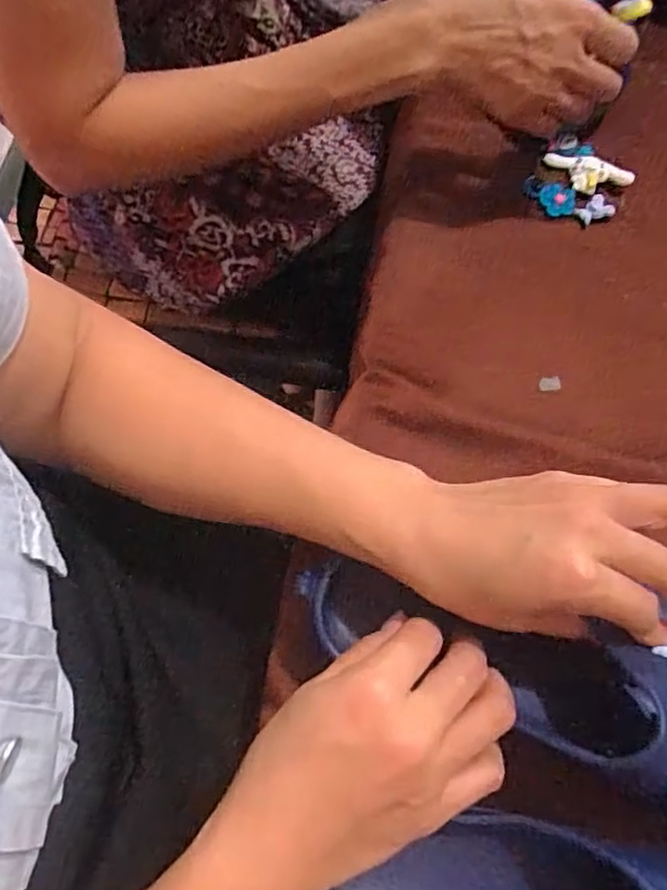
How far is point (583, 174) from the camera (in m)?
0.472
